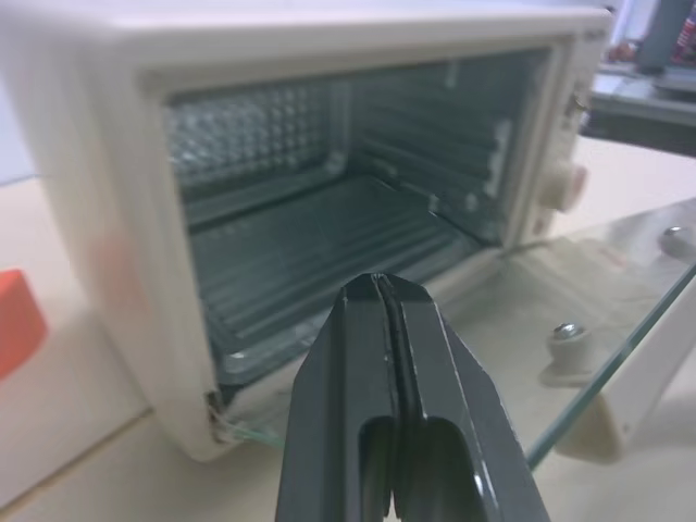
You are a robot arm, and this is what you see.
<question>Point column 210, row 97: more than 7 cm from the lens or not?</question>
<answer>Yep</answer>
<question>Say how far point column 281, row 72 is from point column 20, row 330. A rough figure will do.</question>
<answer>~23 cm</answer>
<question>I need to know which is nearer the camera, point column 135, row 212 or point column 146, row 47.</question>
<answer>That would be point column 146, row 47.</answer>
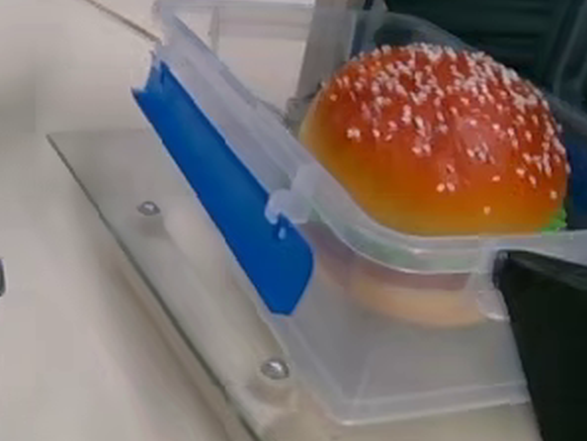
<question>Point column 443, row 214: more than 30 cm from the lens or not?</question>
<answer>Nope</answer>
<question>Say how far point column 501, row 194 is from point column 234, row 440. A rough figure will do.</question>
<answer>~11 cm</answer>
<question>I need to know which is nearer the camera, point column 501, row 194 or point column 83, row 232.</question>
<answer>That would be point column 501, row 194.</answer>
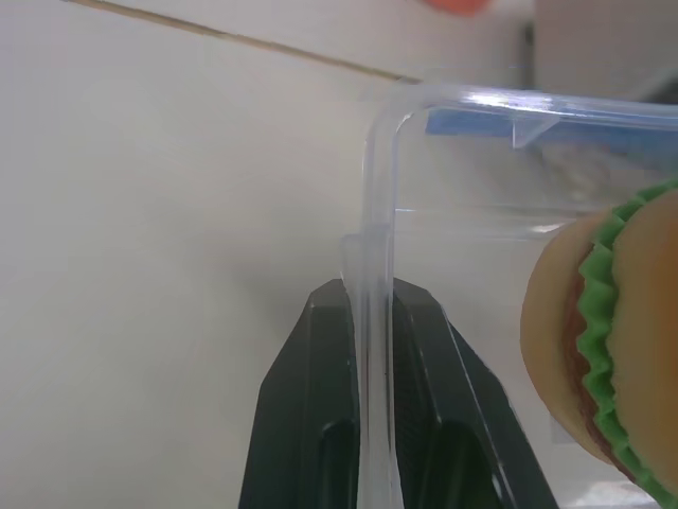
<question>Point column 387, row 357: more than 5 cm from the lens or not?</question>
<answer>Yep</answer>
<question>Say how far point column 314, row 360 is from point column 624, row 290. A rough figure will do.</question>
<answer>~6 cm</answer>
<question>I need to know which is nearer the camera, point column 596, row 356 or point column 499, row 395.</question>
<answer>That would be point column 499, row 395.</answer>
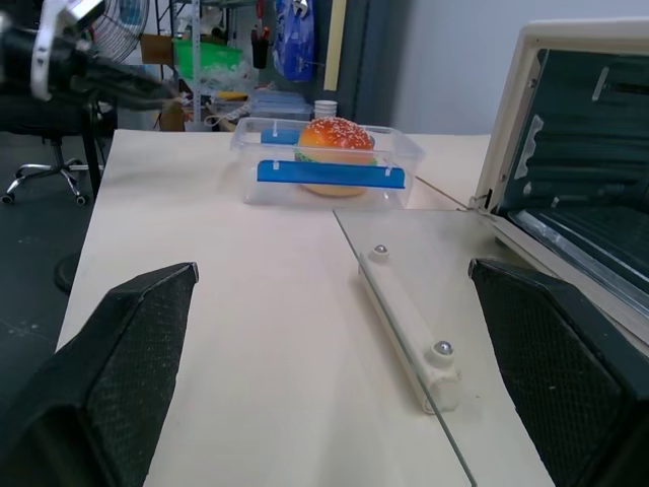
<question>Point column 496, row 354: more than 5.1 cm from the lens or not?</question>
<answer>Yep</answer>
<question>Say how far point column 337, row 262 is from point column 424, row 210. A rough figure will do.</question>
<answer>~17 cm</answer>
<question>I need to know which is nearer the camera, point column 363, row 307 or point column 337, row 262.</question>
<answer>That would be point column 363, row 307.</answer>
